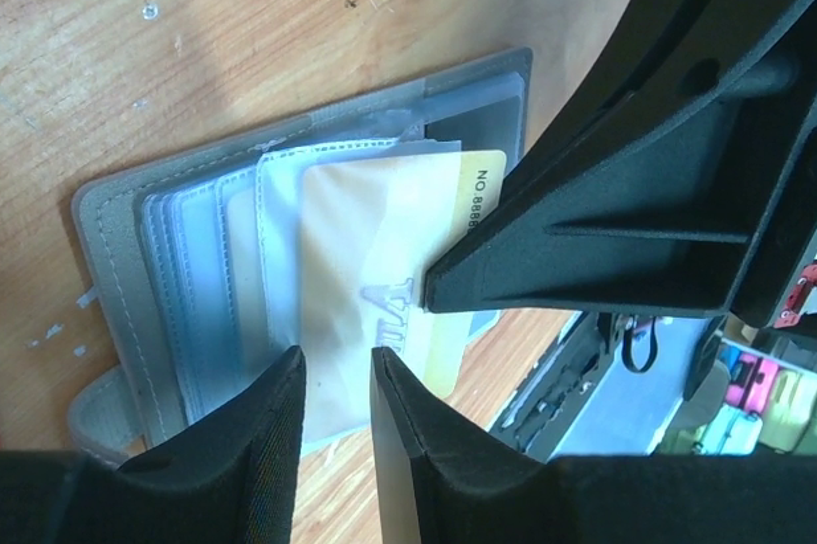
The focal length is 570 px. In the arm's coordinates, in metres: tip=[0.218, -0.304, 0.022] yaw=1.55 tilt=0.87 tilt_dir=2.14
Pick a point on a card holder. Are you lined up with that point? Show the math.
Card holder: pixel (466, 101)
Going straight down, the gripper lands at: (315, 341)
Gap right in the image ≈ 0.061 m
Gap up in the image ≈ 0.057 m
Image right, in the arm's axes = (cos(yaw), sin(yaw)) = (cos(1.55), sin(1.55)) = (0.021, 1.000)
Image up, in the arm's axes = (-sin(yaw), cos(yaw)) = (-1.000, 0.021)
Move = gap right × image right + gap up × image up = 0.061 × (0.021, 1.000) + 0.057 × (-1.000, 0.021) = (-0.056, 0.062) m
New position = tip + move = (0.218, -0.304) + (-0.056, 0.062) = (0.162, -0.242) m
Distance to move = √((-0.056)² + 0.062²) = 0.084 m
Lined up (within 0.02 m)? 0.084 ≥ 0.02, so no
